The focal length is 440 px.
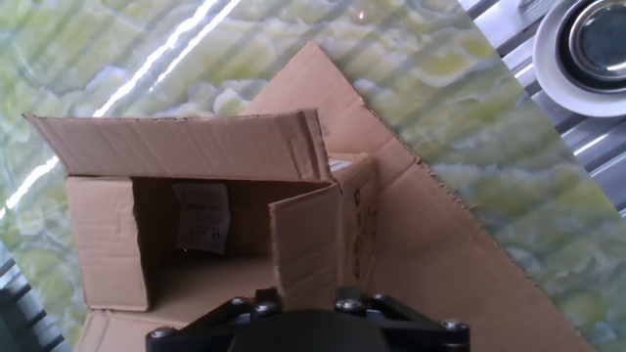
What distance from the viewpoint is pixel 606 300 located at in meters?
0.367

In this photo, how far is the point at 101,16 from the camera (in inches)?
18.84

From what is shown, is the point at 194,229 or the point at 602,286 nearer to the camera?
the point at 602,286

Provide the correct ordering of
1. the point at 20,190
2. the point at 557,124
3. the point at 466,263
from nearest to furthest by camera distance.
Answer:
the point at 557,124
the point at 466,263
the point at 20,190

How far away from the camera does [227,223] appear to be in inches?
17.10

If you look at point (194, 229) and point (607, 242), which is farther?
point (194, 229)

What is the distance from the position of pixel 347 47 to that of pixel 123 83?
0.252 meters

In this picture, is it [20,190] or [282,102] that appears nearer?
[282,102]

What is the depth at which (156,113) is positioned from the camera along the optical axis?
47.5 cm

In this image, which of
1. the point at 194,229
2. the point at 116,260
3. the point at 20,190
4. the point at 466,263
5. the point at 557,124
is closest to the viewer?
the point at 116,260

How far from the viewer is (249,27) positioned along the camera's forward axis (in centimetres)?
42.8

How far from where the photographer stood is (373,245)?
0.408 metres

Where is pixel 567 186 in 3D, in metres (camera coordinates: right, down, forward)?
(0.206, 0.012, 0.363)

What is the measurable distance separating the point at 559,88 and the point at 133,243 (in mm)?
328

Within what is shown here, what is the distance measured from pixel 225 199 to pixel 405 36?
0.225m

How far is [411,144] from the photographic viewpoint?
39.6 centimetres

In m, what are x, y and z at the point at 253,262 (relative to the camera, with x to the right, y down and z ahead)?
(-0.058, 0.084, 0.410)

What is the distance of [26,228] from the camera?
0.560 m

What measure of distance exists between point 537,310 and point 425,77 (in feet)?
0.727

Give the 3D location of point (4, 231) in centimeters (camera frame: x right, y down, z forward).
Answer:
(-40.3, 7.7, 57.4)

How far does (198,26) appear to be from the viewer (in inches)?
17.53

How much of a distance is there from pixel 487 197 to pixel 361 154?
0.377 ft

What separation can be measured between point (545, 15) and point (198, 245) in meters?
0.367
